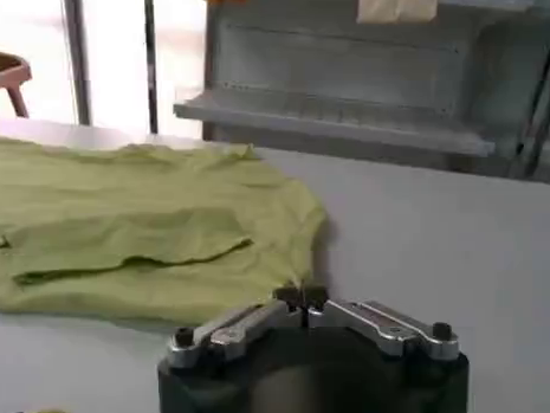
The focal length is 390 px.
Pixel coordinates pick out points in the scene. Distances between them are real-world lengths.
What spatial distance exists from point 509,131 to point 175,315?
1.188m

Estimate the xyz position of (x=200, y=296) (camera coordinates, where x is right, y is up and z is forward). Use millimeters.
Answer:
(-49, -59, 258)

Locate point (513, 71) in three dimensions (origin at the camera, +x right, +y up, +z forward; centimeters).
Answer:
(77.2, 43.5, 122.9)

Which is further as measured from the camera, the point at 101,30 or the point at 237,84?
the point at 101,30

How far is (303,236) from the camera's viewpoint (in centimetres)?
33.0

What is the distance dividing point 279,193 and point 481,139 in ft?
2.953

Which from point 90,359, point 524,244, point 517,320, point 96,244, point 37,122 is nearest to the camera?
point 90,359

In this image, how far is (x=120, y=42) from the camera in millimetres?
1713

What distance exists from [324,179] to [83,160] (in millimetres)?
291

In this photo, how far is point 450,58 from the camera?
129.5 centimetres

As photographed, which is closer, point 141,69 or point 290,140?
point 290,140

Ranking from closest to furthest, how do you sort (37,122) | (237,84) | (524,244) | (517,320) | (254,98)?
(517,320) < (524,244) < (37,122) < (254,98) < (237,84)

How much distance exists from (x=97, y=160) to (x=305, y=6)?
1.088 metres

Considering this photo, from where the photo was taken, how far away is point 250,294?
266mm

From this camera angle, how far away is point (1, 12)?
179.5 cm

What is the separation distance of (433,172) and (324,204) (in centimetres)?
22.4

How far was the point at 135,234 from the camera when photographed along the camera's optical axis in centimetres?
31.5

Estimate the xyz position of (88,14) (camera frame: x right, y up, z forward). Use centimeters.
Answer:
(-79.7, 81.7, 170.1)

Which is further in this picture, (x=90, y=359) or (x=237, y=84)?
(x=237, y=84)

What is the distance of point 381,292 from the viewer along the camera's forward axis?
0.277 meters

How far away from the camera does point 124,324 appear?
23.2cm

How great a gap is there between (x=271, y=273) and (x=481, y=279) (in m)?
0.167

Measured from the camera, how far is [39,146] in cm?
50.6
